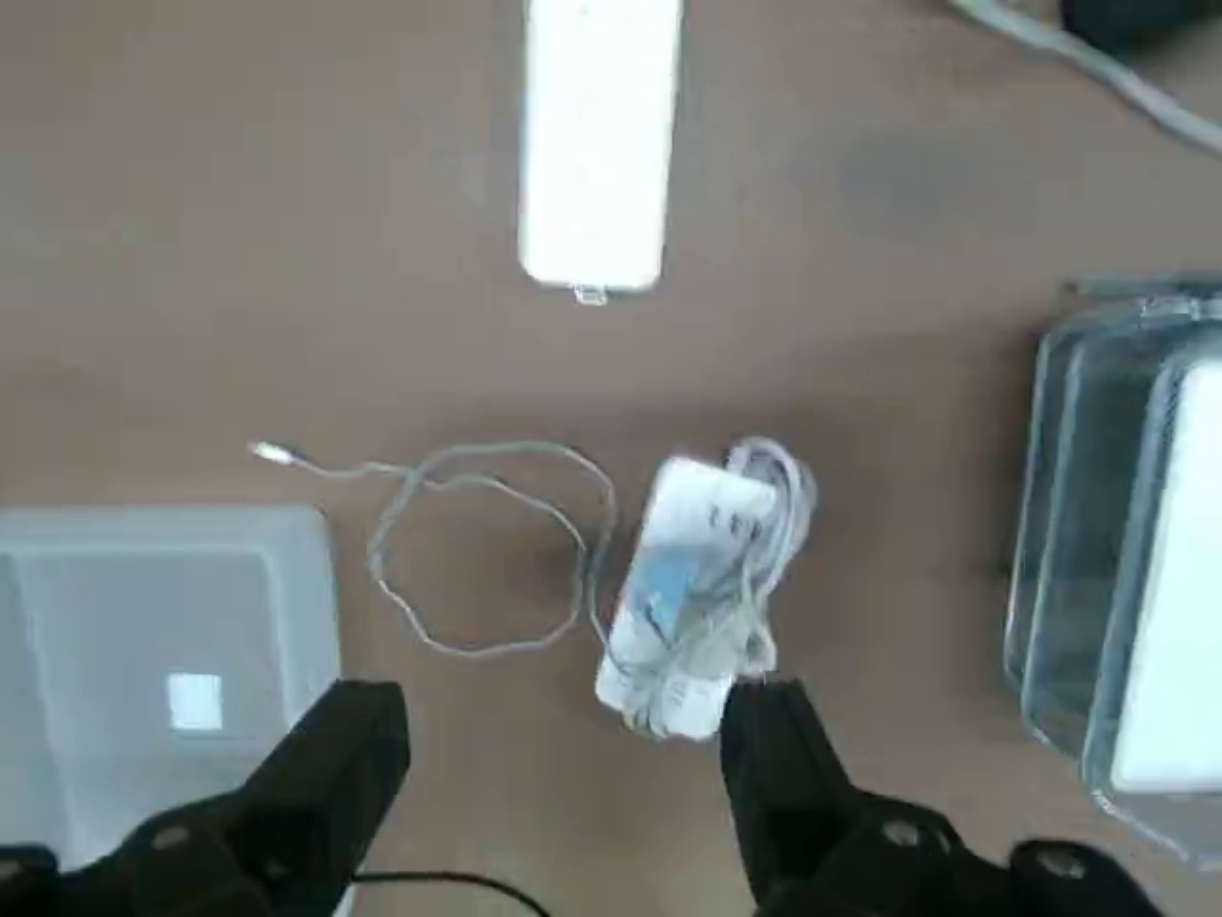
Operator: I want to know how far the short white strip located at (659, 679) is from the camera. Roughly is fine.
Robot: Approximately 0.48 m
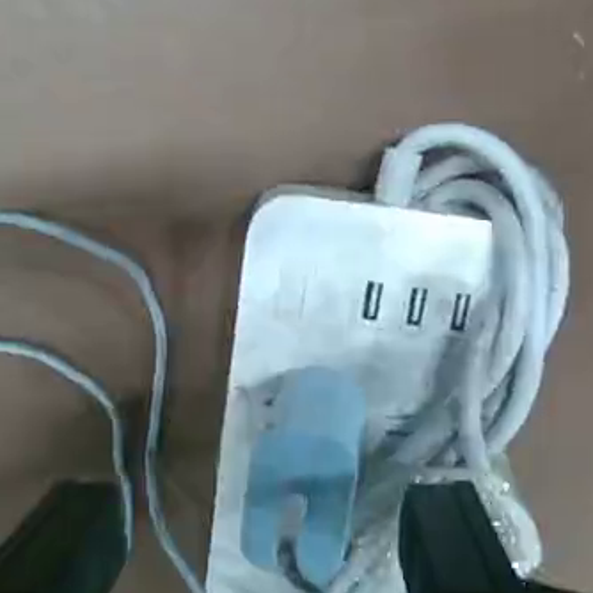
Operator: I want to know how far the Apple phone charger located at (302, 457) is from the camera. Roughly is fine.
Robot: Approximately 0.17 m
